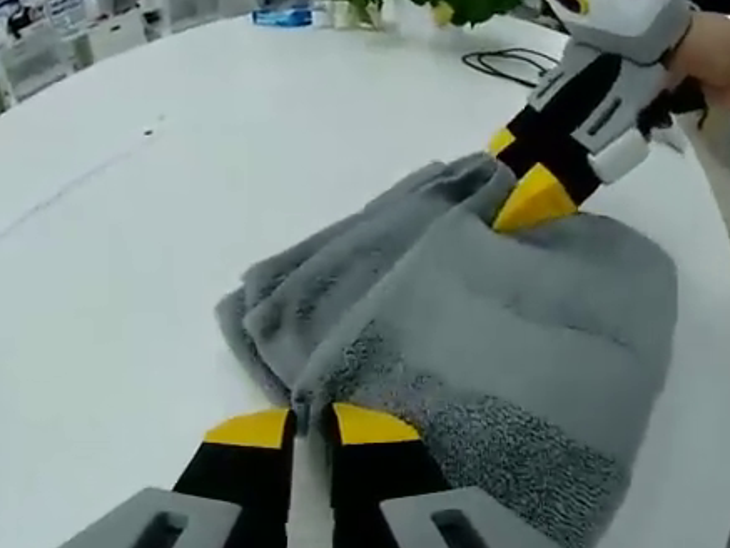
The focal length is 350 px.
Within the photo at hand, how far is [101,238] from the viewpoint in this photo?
0.620 ft

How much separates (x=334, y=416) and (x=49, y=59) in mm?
2639

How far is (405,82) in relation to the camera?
15.15 inches

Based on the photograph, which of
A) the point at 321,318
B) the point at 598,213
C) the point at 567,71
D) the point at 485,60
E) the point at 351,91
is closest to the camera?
the point at 321,318

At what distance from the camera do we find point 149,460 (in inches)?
4.40

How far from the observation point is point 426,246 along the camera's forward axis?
16.9cm

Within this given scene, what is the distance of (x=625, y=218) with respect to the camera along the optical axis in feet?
0.80

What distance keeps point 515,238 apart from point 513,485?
0.12 meters

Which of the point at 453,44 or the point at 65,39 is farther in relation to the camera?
the point at 65,39

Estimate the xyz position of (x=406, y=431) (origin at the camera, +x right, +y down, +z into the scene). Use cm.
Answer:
(1.2, 4.4, 9.2)

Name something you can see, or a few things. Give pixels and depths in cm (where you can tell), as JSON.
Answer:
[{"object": "grey towel", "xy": [471, 326]}, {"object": "white table", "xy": [55, 259], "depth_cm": 17.2}, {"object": "black cable", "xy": [512, 54]}]

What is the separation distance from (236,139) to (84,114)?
0.964 feet

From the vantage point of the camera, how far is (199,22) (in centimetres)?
190.7

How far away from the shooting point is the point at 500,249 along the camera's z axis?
0.557ft

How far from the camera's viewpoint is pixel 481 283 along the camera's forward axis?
0.16 m

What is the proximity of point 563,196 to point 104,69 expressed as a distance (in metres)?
0.81

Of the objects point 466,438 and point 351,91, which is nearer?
point 466,438

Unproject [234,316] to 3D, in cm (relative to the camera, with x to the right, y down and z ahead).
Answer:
(-5.7, 1.9, 14.9)
